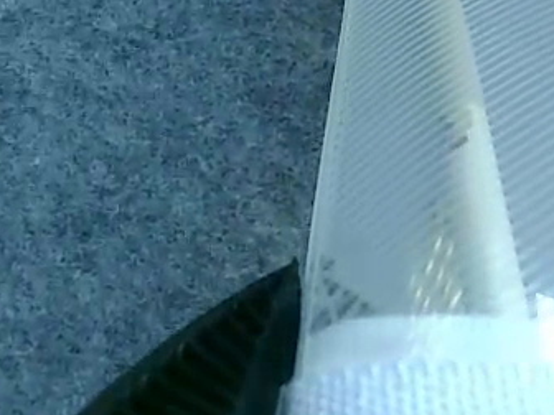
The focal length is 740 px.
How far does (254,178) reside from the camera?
0.222 metres

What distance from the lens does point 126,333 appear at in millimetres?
216

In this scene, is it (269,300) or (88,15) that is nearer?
(269,300)

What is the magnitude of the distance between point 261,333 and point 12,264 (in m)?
0.124

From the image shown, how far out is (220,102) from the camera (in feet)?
0.746

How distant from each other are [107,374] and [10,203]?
0.190 ft

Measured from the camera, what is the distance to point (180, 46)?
9.12 inches

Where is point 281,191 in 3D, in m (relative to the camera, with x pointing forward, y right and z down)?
(0.221, 0.001, -0.005)

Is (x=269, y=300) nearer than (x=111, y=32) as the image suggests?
Yes

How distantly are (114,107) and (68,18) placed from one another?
0.033m

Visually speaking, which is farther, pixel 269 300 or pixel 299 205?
pixel 299 205

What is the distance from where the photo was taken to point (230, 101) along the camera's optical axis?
0.746 feet

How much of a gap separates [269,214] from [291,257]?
14 mm

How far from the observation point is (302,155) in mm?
222

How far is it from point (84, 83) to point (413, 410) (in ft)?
0.552

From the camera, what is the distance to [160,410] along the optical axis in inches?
3.97

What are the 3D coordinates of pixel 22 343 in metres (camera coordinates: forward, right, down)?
(0.216, -0.071, 0.038)

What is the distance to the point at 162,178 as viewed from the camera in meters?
0.224

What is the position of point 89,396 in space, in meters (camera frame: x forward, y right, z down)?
(0.212, -0.051, 0.052)

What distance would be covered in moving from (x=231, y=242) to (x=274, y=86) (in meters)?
0.050

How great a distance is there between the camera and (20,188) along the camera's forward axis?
0.225 metres
